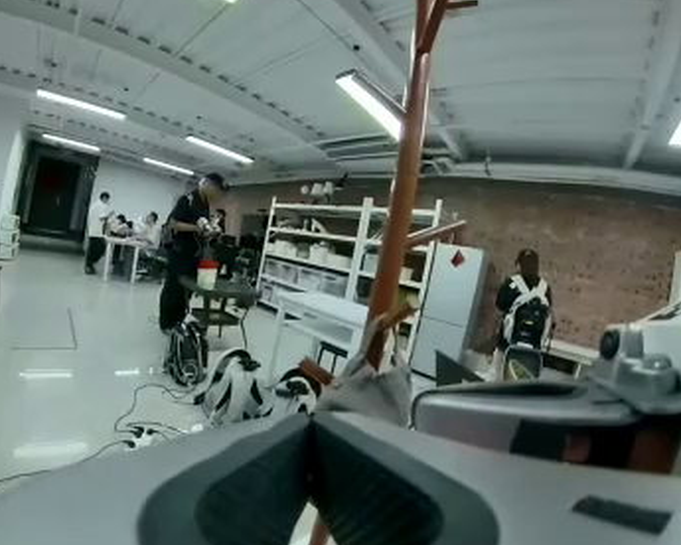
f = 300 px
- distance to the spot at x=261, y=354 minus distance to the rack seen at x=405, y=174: 2.36 m
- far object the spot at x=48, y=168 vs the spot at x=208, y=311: the spot at x=48, y=168
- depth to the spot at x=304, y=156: 4.54 m
